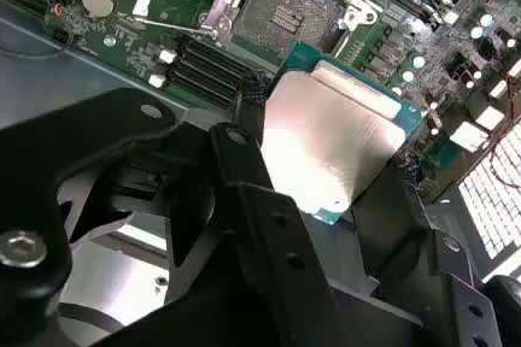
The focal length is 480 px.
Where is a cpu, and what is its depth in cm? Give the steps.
Pixel: (327, 147)
Edge pixels: (266, 101), (380, 171)
Size in pixels = sqrt((380 - 266)^2 + (171 - 101)^2) = 134 px
Real size: about 4.2 cm
Depth = focal length * real size / size in pixels = 480 * 4.2 / 134 = 15.0 cm
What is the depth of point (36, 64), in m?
0.301
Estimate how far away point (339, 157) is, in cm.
14.8
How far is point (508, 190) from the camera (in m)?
0.300
